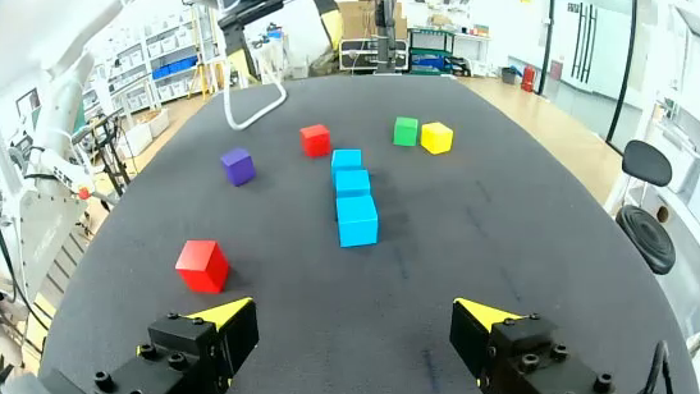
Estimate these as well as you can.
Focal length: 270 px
Input: Which vertical direction in the frame gets the light-blue cube @ column 357, row 214 over to the yellow cube @ column 437, row 137?
Output: up
Input: Tell me: is the green cube @ column 405, row 134 closer to or farther from the camera than the red cube @ column 204, row 267?
Output: farther
Input: Is the light-blue cube @ column 357, row 214 wider than a width of 4 centimetres? Answer yes or no.
Output: no
Input: The red cube @ column 204, row 267 stays where it is. Does the green cube @ column 405, row 134 need to be moved left or right to reach it?
Output: left
Input: Camera directions only: what left/right, up/down and forward/back move takes the green cube @ column 405, row 134 to the light-blue cube @ column 357, row 214?
Output: 6.0 centimetres left / 10.3 centimetres down / 13.7 centimetres back
Input: Which is true of the light-blue cube @ column 357, row 214 compared with the yellow cube @ column 437, row 137: it is farther from the camera, or it is closer to the camera?
Output: closer
